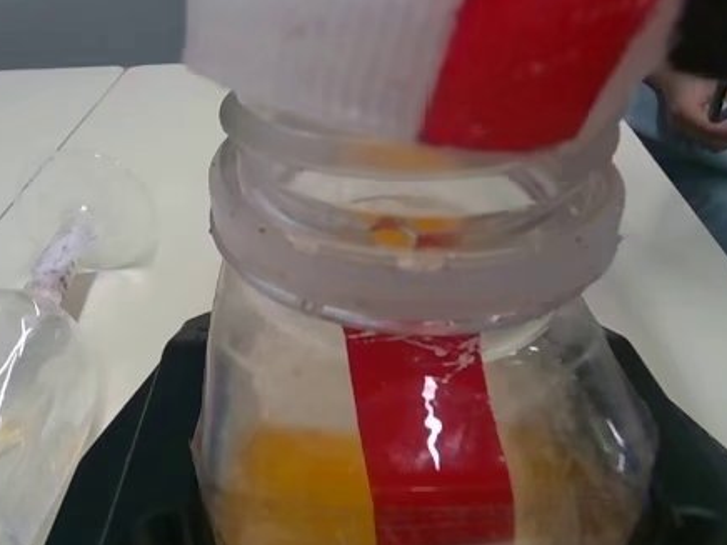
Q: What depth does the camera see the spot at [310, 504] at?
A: 5.8 cm.
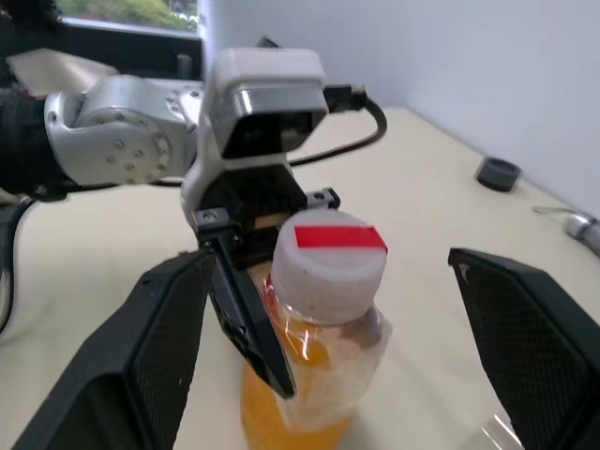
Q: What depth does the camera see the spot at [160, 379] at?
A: 6.7 cm.
